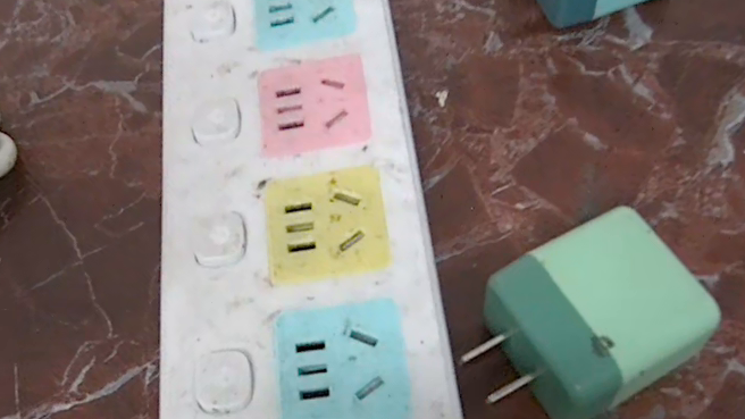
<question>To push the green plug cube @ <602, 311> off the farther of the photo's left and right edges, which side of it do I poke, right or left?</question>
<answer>right</answer>
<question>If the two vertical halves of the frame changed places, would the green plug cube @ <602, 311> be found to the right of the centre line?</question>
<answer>no</answer>
